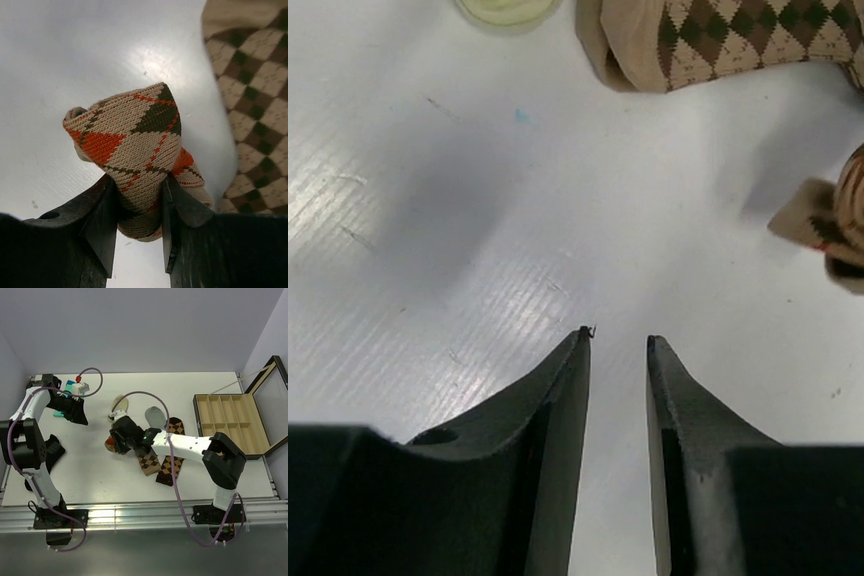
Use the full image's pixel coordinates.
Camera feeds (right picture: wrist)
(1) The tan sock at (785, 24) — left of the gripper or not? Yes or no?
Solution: no
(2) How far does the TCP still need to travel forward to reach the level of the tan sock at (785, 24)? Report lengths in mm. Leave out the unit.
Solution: 196
